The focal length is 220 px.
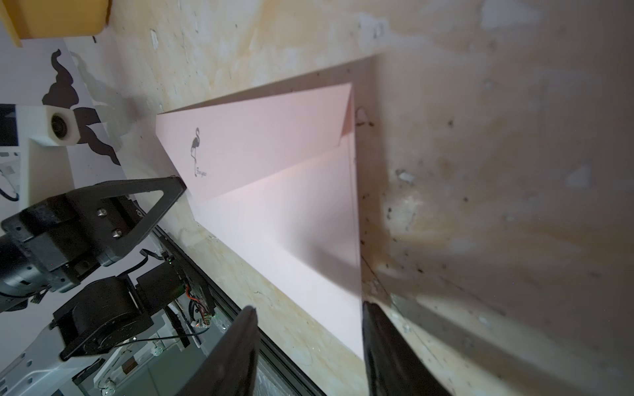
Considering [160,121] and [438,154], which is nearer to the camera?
[438,154]

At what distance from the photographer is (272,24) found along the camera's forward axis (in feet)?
0.279

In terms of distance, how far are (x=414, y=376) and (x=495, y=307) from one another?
0.110 ft

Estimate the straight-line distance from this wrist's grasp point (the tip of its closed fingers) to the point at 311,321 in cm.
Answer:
6.9

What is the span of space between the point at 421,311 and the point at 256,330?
0.230 feet

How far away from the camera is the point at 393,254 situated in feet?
0.289

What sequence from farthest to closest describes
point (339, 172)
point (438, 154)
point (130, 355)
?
1. point (130, 355)
2. point (339, 172)
3. point (438, 154)

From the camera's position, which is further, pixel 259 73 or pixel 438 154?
pixel 259 73

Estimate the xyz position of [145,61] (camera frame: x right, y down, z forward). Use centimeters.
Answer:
(-13.6, -10.0, 18.4)

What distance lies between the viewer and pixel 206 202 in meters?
0.206

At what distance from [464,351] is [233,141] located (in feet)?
0.452

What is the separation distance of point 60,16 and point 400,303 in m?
0.301

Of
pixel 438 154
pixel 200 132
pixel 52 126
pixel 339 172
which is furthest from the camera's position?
pixel 52 126

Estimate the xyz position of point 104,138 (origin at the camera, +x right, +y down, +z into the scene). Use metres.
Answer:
(-0.488, -0.115, 0.528)

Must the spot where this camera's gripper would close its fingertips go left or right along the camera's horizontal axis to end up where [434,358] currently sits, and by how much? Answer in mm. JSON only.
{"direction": "right", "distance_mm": 52}

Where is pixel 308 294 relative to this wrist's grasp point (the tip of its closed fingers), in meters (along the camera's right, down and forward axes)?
(-0.001, 0.010, 0.043)

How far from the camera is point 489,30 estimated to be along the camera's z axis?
0.048m

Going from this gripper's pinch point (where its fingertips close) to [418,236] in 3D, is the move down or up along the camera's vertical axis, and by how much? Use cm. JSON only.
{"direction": "up", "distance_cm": 3.6}

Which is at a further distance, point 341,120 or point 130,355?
point 130,355

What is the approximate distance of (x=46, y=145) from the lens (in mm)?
190

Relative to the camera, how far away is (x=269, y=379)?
284mm

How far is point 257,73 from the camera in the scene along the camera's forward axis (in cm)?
9.9

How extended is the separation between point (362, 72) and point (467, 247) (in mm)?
60

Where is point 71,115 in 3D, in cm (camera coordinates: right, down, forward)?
(-22.6, -6.6, 21.1)

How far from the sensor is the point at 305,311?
15.2 centimetres

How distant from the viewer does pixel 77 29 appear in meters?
0.194

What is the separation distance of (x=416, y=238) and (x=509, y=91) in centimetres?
4.7
